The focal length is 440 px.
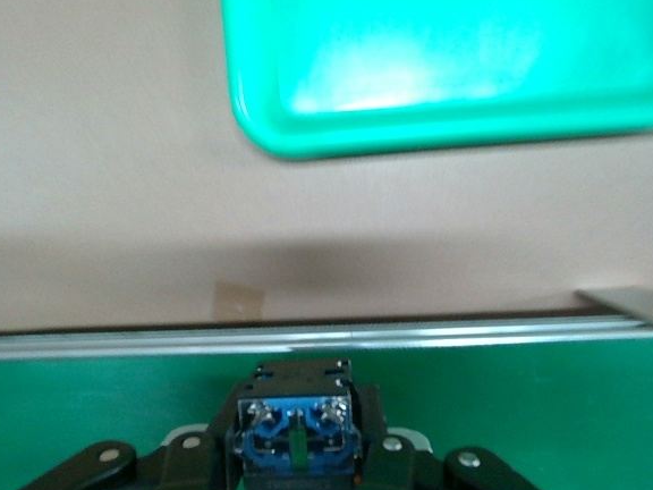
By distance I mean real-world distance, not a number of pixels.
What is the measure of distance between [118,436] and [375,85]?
0.682 feet

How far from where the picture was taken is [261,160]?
0.241m

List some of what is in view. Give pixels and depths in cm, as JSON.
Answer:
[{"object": "black-and-blue button", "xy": [296, 431], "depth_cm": 12.5}]

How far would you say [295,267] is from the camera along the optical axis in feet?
0.812

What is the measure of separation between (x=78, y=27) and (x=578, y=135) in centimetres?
27.4

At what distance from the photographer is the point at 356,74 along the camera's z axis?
232 millimetres

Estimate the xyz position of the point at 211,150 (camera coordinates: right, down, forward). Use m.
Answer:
(-0.063, -0.052, 0.243)

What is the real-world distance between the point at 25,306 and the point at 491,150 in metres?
0.283

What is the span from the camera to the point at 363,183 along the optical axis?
0.239 m

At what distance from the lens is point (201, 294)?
25.4 centimetres

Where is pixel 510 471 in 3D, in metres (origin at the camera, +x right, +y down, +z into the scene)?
(0.044, 0.054, 0.102)

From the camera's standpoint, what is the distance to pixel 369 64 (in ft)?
0.758

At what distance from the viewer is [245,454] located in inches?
4.96

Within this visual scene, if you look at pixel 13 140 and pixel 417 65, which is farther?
pixel 13 140

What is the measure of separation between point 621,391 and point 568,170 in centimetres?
11.5

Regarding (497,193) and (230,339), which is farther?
(497,193)

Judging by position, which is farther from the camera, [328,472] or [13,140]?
[13,140]

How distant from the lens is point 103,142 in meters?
0.247
